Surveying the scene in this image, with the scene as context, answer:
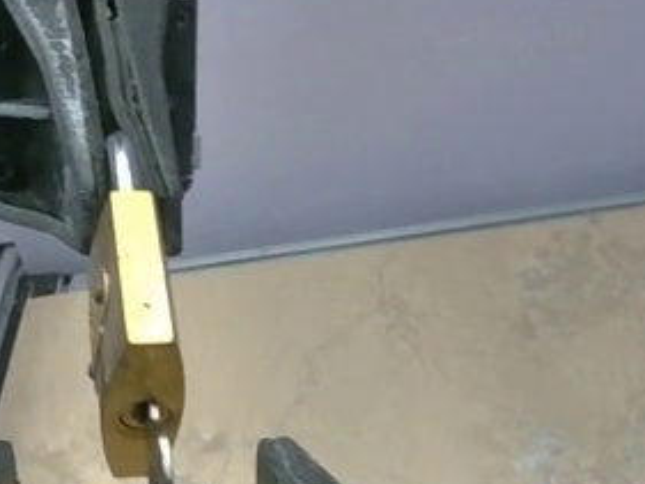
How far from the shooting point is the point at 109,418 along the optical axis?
0.475 feet

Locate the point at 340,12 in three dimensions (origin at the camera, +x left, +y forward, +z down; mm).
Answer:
(-9, 740, -161)

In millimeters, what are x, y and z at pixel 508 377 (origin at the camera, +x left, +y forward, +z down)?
(-115, 656, 87)

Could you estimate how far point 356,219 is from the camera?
33.30 inches

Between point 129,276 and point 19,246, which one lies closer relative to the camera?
point 129,276

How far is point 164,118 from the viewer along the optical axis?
0.627 ft

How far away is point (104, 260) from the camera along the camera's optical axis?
15.9 centimetres

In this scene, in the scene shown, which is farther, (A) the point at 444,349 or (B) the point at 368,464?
(A) the point at 444,349

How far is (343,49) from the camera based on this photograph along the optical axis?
2.479 ft

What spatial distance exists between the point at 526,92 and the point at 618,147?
0.295 feet

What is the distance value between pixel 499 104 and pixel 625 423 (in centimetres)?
27.7

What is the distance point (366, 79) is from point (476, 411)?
10.60 inches

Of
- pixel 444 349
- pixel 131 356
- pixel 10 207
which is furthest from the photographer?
pixel 444 349

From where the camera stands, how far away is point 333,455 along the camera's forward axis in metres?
0.620

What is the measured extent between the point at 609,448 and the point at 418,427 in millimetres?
109

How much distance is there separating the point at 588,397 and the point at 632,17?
0.283m

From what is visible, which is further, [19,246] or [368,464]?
[19,246]

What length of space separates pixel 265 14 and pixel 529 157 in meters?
0.237

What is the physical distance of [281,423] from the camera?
2.127ft

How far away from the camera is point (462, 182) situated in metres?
0.830

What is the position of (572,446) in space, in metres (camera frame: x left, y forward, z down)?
(-0.143, 0.605, 0.120)

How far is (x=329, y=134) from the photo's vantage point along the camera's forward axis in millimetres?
797

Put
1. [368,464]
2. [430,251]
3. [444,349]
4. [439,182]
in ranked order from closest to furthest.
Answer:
[368,464], [444,349], [430,251], [439,182]
